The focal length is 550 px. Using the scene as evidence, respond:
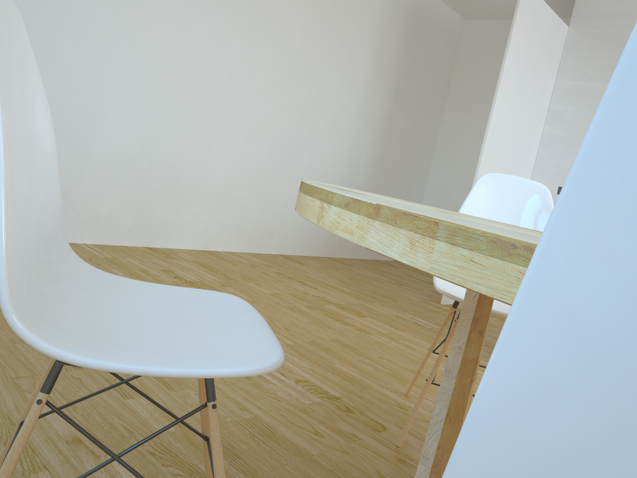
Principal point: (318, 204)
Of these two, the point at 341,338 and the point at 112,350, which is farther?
the point at 341,338

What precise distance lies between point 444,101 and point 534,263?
6045 mm

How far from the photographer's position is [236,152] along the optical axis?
408 cm

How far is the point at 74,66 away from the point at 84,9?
328mm

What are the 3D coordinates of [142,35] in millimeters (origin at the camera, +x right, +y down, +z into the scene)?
(-1079, -1038, 3380)

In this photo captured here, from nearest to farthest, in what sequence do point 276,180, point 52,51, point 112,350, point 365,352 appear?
point 112,350 → point 365,352 → point 52,51 → point 276,180

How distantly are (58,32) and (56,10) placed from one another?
0.12m

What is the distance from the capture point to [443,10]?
5.63 m

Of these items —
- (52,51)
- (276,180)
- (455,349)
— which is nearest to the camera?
(455,349)

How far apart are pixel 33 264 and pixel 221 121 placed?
3161 mm

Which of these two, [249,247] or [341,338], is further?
[249,247]

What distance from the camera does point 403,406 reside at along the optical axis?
6.49 feet

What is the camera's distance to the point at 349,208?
857 millimetres

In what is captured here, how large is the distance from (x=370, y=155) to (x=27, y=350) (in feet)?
12.8

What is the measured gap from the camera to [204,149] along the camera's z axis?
388 cm

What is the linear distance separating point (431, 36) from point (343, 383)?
14.3 ft

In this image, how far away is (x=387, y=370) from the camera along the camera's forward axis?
2322 millimetres

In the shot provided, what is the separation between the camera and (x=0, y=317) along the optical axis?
194cm

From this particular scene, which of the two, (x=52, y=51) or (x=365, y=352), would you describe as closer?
(x=365, y=352)

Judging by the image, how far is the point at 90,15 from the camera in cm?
313

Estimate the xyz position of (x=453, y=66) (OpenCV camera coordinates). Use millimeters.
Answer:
(1460, -1488, 5970)

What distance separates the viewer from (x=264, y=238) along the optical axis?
4.47 m

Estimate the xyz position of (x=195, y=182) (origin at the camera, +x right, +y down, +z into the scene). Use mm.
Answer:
(-866, -152, 3881)
